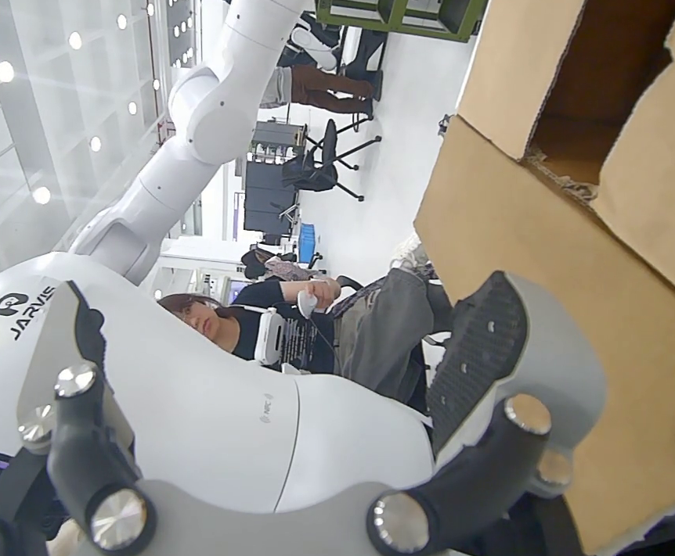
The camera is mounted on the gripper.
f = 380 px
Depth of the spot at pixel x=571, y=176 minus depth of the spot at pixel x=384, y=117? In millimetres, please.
-2682 mm

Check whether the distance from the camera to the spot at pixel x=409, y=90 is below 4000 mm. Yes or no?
yes

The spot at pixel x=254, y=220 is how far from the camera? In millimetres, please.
4908 mm

